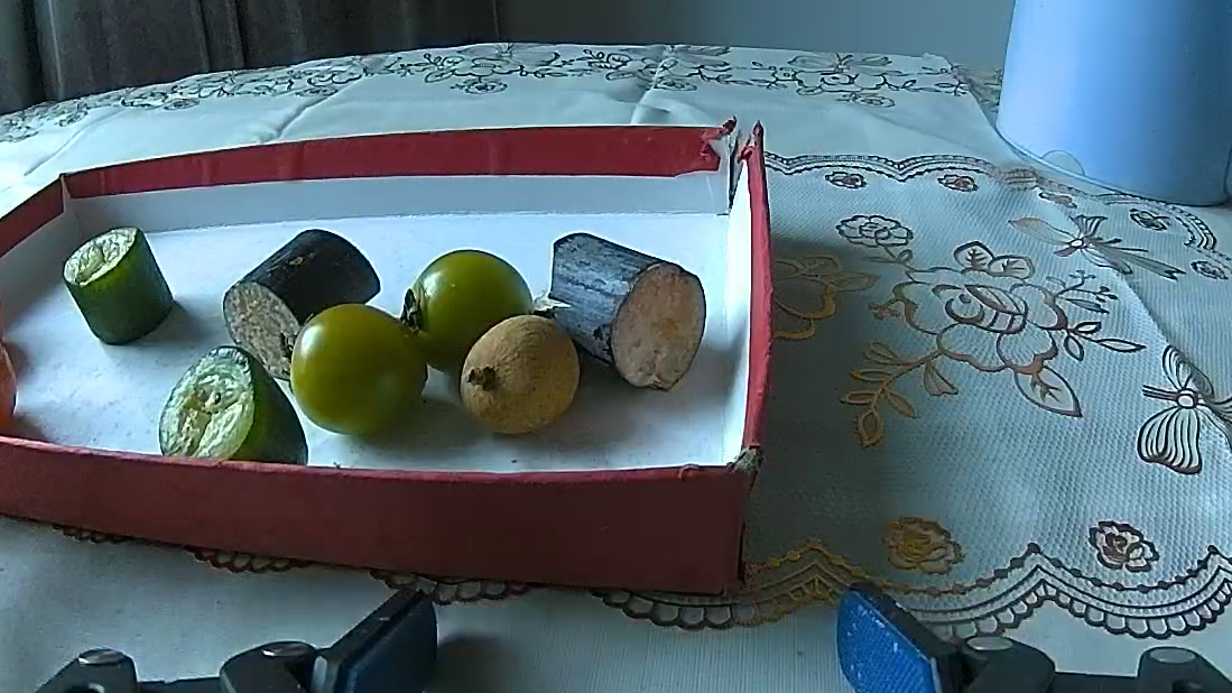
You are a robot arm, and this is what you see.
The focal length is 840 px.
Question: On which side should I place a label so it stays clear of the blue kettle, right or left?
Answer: left

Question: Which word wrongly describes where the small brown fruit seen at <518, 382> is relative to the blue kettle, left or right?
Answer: right

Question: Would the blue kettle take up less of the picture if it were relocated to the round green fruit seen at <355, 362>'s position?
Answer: no

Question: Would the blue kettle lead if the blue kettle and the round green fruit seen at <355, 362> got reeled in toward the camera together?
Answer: no

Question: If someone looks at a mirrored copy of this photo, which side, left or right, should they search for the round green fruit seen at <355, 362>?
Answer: right

